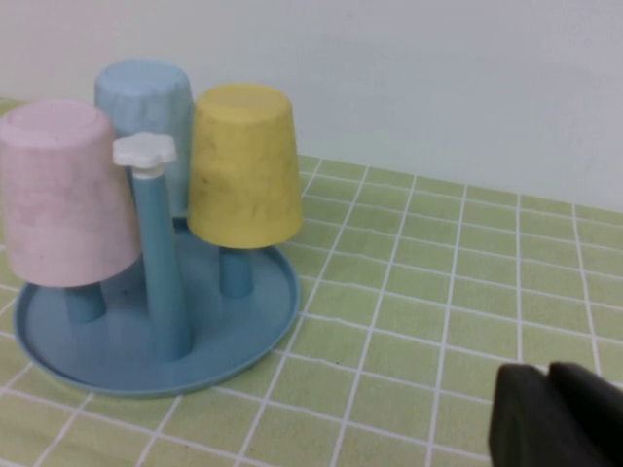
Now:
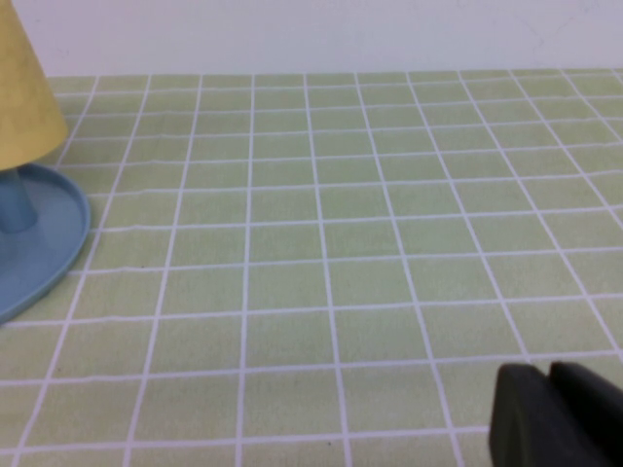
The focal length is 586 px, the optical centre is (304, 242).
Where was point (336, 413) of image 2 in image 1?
out of view
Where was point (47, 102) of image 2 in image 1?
[296, 198]
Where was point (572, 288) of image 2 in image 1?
out of view
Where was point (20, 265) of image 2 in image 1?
[233, 332]
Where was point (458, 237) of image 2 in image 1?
out of view
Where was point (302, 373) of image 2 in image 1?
out of view
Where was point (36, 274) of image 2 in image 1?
[245, 345]
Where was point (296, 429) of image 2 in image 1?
out of view
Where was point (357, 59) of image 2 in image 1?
[579, 192]
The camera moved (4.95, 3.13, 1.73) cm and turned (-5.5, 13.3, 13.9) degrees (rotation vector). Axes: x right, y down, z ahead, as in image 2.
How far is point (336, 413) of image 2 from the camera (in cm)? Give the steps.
Same point in image 1: out of view, so can't triangulate
Depth by eye ≈ 30.1 cm
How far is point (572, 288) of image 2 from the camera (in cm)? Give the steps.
Same point in image 1: out of view, so can't triangulate
Depth by eye ≈ 37.1 cm
